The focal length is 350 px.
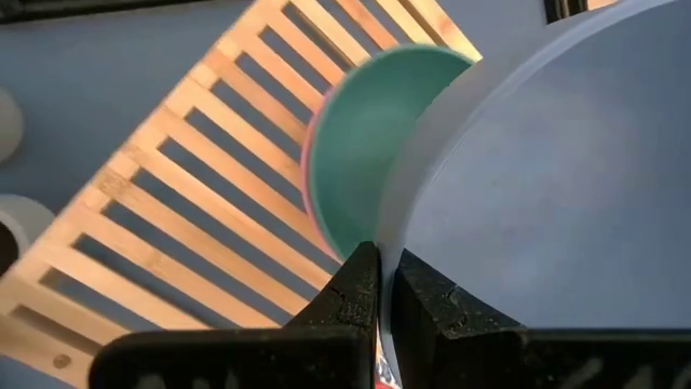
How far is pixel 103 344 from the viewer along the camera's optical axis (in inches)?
8.86

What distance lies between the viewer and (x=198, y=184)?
24.0 centimetres

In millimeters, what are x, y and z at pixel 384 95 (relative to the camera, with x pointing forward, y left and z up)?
(221, -23, 64)

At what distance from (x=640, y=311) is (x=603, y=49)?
0.110 meters

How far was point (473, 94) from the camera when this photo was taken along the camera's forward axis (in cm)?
8.3

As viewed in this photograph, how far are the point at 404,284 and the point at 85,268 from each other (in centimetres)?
22.9

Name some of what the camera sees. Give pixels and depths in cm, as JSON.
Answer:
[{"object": "dark green bowl", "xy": [362, 189], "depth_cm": 22.3}]

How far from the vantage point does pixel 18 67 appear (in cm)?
32.5

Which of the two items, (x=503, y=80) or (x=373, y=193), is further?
(x=373, y=193)

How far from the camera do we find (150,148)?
227 millimetres

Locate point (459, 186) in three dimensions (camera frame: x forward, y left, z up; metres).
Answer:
(0.122, -0.039, 0.004)

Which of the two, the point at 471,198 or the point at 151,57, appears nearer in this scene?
the point at 471,198

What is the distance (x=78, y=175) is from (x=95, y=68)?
0.109 metres

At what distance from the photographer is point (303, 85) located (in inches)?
10.36

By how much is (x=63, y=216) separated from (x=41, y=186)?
0.566ft

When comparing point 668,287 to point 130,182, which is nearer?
point 668,287

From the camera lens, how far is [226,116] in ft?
0.800

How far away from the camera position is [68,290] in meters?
0.221
